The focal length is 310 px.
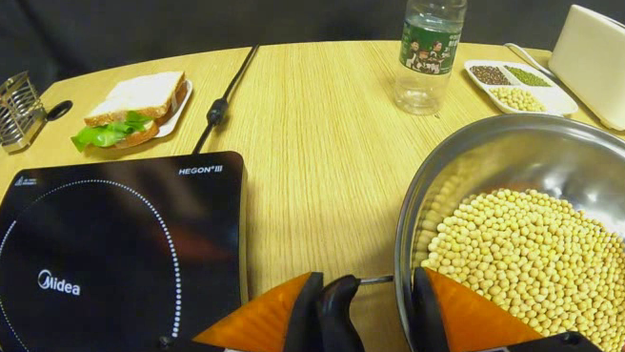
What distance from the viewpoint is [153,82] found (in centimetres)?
32.0

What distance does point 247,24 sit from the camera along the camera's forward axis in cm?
45.9

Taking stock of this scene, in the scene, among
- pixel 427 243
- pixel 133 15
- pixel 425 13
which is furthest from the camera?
pixel 133 15

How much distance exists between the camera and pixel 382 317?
17.6 centimetres

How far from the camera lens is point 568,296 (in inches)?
5.48

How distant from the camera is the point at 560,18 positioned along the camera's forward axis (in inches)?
16.48

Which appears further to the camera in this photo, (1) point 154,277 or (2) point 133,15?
(2) point 133,15

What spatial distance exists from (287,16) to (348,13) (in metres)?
0.11

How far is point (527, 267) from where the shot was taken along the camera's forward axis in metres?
0.16

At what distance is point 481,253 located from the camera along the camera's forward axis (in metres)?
0.18

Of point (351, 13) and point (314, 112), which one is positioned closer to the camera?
point (314, 112)

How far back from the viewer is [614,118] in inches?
10.81

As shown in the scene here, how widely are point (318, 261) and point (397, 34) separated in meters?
0.48

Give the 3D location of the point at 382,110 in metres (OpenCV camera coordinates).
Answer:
(0.077, -0.083, 0.326)

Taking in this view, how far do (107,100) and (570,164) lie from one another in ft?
1.60

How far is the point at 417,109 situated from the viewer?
1.038ft

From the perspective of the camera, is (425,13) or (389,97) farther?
(389,97)

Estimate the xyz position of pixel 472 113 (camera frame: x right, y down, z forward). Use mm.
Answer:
(190, -82, 322)

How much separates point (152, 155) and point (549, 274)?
36.8 centimetres

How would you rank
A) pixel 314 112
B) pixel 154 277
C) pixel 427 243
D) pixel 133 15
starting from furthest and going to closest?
pixel 133 15, pixel 314 112, pixel 427 243, pixel 154 277

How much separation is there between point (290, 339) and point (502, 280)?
0.484ft

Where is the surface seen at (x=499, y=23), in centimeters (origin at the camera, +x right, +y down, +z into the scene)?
(36.8, -34.6, 45.4)

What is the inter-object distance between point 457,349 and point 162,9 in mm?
608
